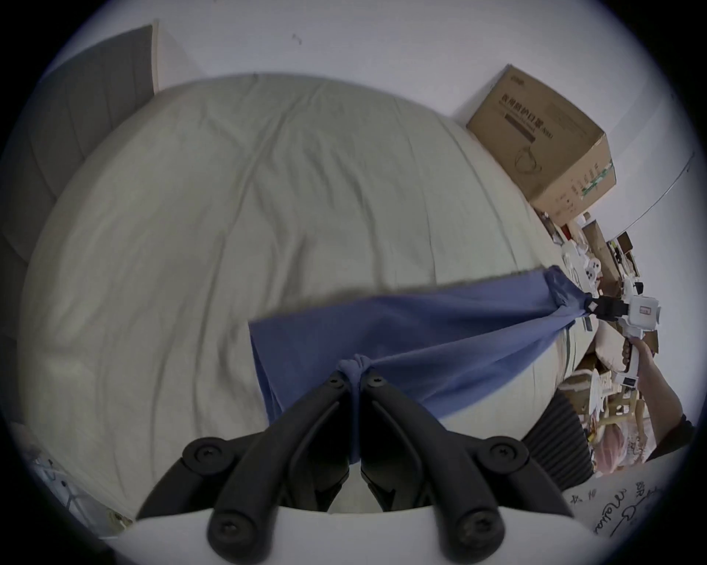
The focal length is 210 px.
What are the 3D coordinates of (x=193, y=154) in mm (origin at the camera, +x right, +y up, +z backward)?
(-248, 201, -220)

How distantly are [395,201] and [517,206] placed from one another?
0.527m

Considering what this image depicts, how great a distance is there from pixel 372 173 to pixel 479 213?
238 mm

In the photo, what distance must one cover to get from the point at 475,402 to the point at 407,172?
373 millimetres

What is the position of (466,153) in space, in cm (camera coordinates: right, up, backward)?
(37.1, 43.1, -54.1)

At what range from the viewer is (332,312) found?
188mm

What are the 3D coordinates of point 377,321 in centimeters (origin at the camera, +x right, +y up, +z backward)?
(2.2, -3.6, -19.5)

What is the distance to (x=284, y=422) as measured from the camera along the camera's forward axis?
0.199 ft

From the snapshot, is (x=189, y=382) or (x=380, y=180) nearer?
(x=189, y=382)

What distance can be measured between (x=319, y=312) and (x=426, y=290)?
12.7 cm

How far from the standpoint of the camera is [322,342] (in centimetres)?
17.2

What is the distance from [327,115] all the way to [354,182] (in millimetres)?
255

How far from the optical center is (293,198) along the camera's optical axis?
233 mm

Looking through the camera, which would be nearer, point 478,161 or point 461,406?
point 461,406

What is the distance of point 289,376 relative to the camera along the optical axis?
0.499 ft

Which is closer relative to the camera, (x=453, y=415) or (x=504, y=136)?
(x=453, y=415)

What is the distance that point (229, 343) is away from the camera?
0.150 m

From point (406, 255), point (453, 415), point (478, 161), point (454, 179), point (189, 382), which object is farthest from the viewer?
point (478, 161)

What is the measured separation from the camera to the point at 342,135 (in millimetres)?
336

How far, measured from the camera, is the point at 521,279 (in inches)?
12.46

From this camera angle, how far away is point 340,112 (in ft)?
1.296

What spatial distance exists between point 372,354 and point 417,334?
0.054m

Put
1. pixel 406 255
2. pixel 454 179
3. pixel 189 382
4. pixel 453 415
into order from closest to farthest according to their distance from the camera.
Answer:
1. pixel 189 382
2. pixel 453 415
3. pixel 406 255
4. pixel 454 179
